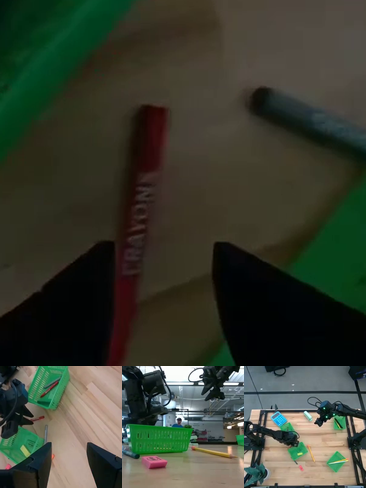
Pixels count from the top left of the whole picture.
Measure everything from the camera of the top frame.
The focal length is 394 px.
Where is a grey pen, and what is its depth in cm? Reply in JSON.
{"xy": [325, 126], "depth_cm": 12.9}
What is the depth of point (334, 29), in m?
0.13
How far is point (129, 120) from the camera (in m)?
0.12
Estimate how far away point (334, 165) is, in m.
0.14
